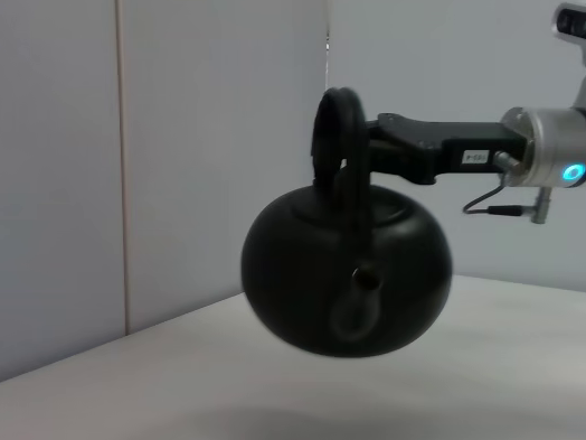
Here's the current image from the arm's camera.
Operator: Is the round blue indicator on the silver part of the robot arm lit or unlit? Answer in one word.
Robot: Lit
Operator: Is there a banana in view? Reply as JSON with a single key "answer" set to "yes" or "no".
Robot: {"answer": "no"}
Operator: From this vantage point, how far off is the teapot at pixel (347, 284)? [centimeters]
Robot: Around 34.4 centimeters.
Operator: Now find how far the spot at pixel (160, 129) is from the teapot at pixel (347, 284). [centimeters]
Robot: Around 38.4 centimeters.
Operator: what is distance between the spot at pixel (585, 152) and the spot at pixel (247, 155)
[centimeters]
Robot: Around 44.3 centimeters.
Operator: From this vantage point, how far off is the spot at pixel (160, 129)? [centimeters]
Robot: Around 67.2 centimeters.
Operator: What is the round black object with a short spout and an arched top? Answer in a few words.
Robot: A black teapot or kettle
